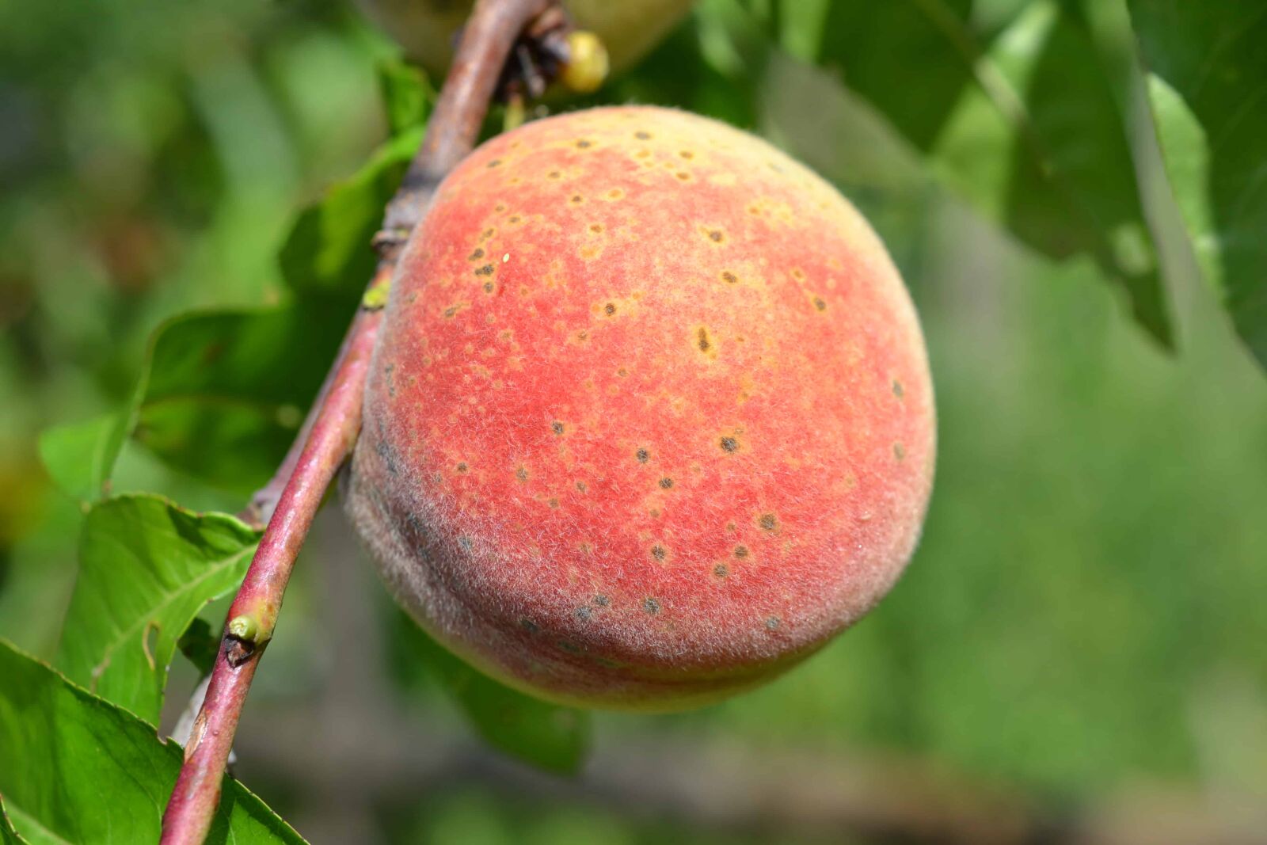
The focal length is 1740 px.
[request] So how far is the green leaf at (145, 595) from the ripe peach at (640, 412) (inches)? Answer in a sentence.
[reply] The distance of the green leaf at (145, 595) from the ripe peach at (640, 412) is about 2.8 in.
[request] So how far is the spot at (1219, 216) from the spot at (584, 683) (inches)? Answer in a sentence.
[reply] The distance of the spot at (1219, 216) from the spot at (584, 683) is about 3.8 in.
[request] So how far is the spot at (412, 14) from the spot at (428, 477) (inches)? Answer in a sentence.
[reply] The distance of the spot at (412, 14) from the spot at (428, 477) is about 3.3 in.
[request] What's the camera's distance to the green leaf at (145, 595) (inches)? Answer in a sentence.
[reply] The green leaf at (145, 595) has a depth from the camera of 8.6 in.
[request] Which is the more distant of the spot at (412, 14) and the spot at (584, 683)? Answer in a sentence.
[reply] Ranking the spot at (412, 14) and the spot at (584, 683) by depth, the farther comes out as the spot at (412, 14).
